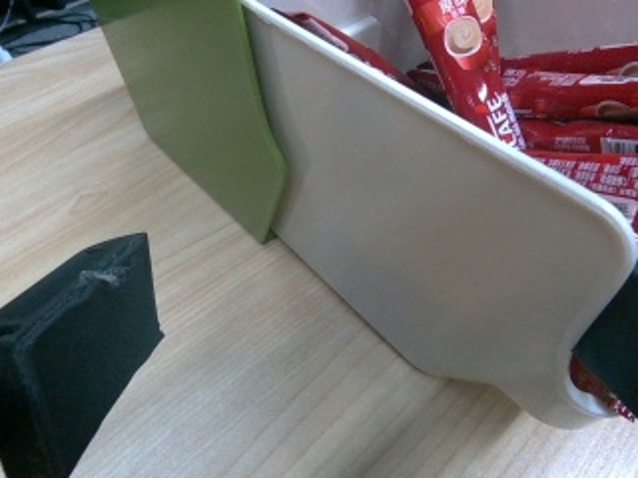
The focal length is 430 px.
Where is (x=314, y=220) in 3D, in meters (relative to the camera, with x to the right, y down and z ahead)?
(-0.002, -0.007, 0.166)

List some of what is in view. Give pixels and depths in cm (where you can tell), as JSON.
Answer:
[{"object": "white side wall", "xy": [435, 222], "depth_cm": 10.1}, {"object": "sachets", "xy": [617, 110]}]

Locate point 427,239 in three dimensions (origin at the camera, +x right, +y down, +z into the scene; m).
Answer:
(0.027, 0.000, 0.107)

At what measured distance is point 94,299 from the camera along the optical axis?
66mm

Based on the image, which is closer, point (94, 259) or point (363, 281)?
point (94, 259)

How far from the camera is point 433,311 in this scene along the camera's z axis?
0.419ft

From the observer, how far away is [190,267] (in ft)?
0.663

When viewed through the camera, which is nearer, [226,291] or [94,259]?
[94,259]

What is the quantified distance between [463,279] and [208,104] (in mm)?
123

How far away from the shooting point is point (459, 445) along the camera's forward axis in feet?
0.492

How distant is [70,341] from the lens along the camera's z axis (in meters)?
0.062

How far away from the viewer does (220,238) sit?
213 millimetres

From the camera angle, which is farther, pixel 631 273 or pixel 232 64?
pixel 232 64

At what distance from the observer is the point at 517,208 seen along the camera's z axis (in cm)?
8.0

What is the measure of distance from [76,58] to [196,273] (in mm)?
240

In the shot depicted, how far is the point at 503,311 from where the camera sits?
9.9 centimetres

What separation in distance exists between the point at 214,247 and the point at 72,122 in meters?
0.153

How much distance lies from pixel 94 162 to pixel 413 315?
8.26 inches
